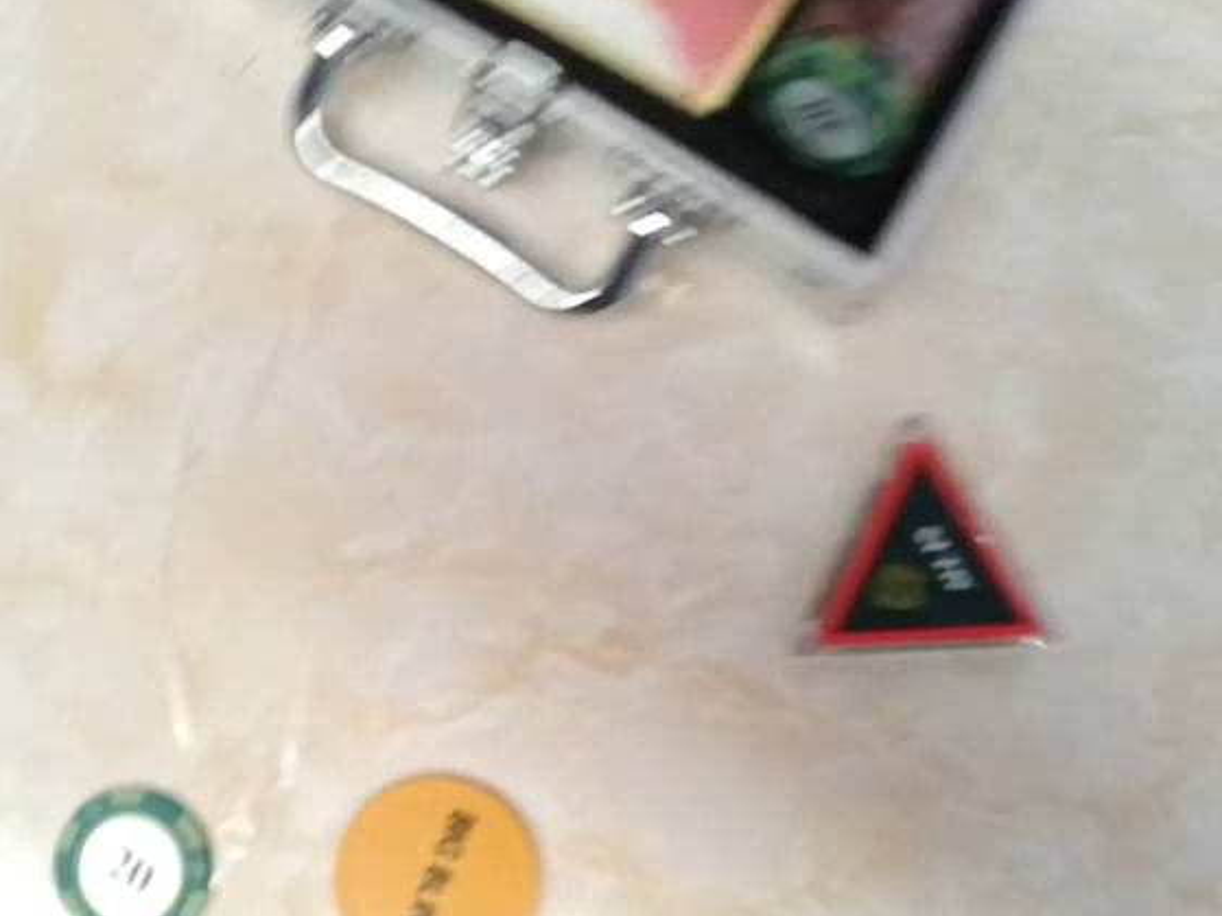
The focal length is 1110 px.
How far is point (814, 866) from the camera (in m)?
0.263
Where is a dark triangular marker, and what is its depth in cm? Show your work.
Location: (923, 578)
Edge pixels: (920, 435), (930, 645)
Size in the image = √((930 − 920)² + (645 − 435)²) = 210 px
Real size ≈ 5.3 cm
Distance = focal length × real size ÷ size in the image = 1110 × 5.3 ÷ 210 = 28.0 cm
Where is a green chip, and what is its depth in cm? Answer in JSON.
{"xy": [132, 851], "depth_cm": 25.9}
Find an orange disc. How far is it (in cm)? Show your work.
Location: (438, 877)
Edge pixels: (335, 878), (538, 878)
Size in the image = 538 − 335 = 203 px
Real size ≈ 4.9 cm
Distance = focal length × real size ÷ size in the image = 1110 × 4.9 ÷ 203 = 26.8 cm
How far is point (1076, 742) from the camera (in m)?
0.271
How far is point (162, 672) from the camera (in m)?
0.269
